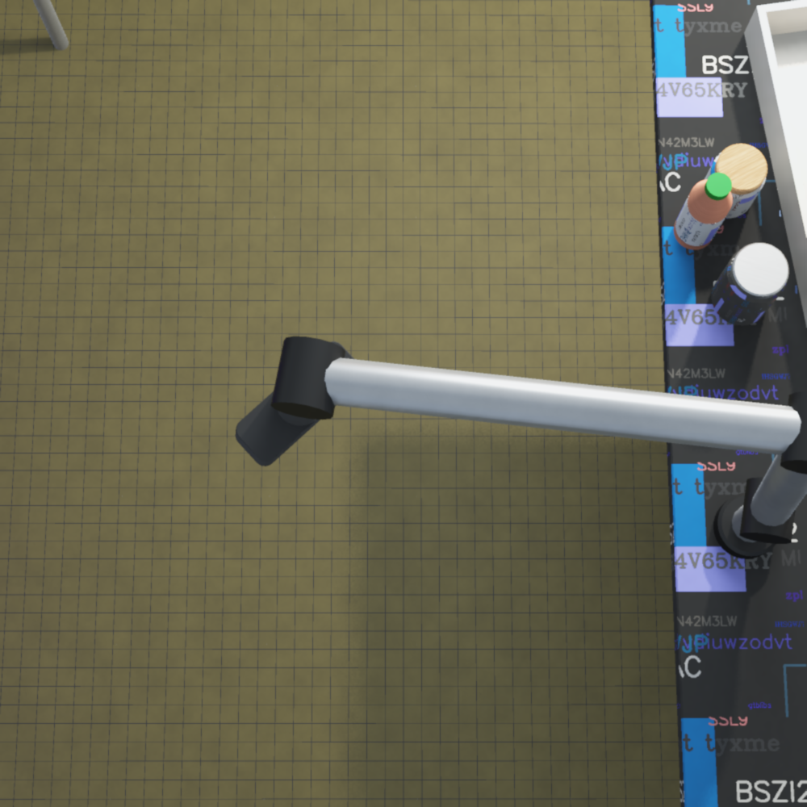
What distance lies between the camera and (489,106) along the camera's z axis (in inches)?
117.57

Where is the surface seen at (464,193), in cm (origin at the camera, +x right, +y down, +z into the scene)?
(11.3, -38.9, 294.7)

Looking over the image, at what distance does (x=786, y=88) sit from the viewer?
206.1 centimetres

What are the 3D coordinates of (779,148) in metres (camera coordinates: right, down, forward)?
(0.473, -0.320, 1.997)

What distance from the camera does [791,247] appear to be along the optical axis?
2.009 m

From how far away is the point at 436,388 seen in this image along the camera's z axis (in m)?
1.448

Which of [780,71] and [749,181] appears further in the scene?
[780,71]

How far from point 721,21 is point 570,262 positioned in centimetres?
87.5

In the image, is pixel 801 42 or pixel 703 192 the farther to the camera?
pixel 801 42

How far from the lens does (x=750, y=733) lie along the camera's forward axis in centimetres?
187.9

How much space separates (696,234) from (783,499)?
45.4 cm

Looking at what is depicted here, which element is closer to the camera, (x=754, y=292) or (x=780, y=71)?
(x=754, y=292)

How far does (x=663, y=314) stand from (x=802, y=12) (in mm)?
425

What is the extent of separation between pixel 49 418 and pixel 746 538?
4.674 ft

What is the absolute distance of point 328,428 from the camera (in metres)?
2.845

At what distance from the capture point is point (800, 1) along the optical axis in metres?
2.010

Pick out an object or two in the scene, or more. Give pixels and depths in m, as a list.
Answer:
- jar (750,283): 1.875 m

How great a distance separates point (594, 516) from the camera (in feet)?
9.227
